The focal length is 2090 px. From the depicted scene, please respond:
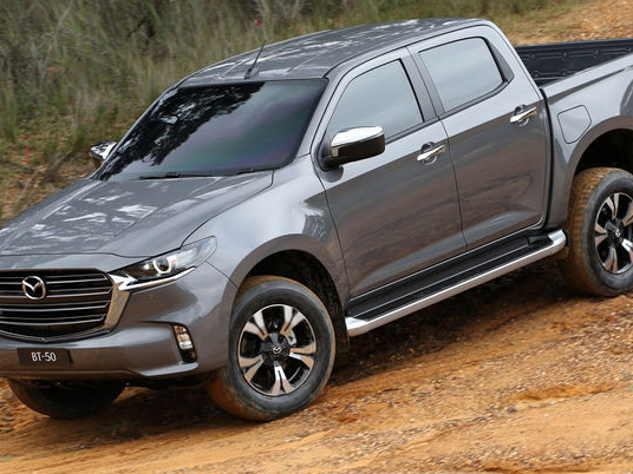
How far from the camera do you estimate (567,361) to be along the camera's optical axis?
38.3 feet

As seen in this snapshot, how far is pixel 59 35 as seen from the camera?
70.8 ft

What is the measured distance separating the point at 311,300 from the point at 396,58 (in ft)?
6.62

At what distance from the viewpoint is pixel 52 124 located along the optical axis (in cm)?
1963

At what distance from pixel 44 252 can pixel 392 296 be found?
221 cm

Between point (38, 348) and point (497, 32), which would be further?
point (497, 32)

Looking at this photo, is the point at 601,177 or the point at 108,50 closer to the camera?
the point at 601,177

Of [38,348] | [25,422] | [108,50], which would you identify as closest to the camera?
[38,348]

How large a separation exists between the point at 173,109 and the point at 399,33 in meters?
1.47

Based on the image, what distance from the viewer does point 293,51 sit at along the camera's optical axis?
13.0 meters

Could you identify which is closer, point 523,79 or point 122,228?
point 122,228

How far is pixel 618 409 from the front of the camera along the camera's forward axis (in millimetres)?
9775

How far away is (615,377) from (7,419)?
396cm

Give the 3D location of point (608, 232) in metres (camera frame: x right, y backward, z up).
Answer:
(1.91, -13.61, 0.03)

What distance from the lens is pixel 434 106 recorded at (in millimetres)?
12221

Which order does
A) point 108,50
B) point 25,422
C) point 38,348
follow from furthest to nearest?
point 108,50, point 25,422, point 38,348

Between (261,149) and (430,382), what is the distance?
1608mm

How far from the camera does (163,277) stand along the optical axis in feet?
32.7

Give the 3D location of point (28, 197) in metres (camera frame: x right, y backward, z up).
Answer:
(-2.44, -17.71, 0.34)

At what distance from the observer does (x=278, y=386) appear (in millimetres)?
10778

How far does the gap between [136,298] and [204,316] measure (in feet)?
1.14

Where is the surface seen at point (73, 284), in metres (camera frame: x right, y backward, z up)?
(-1.18, -10.14, -0.23)

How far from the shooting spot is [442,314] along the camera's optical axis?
1452 centimetres
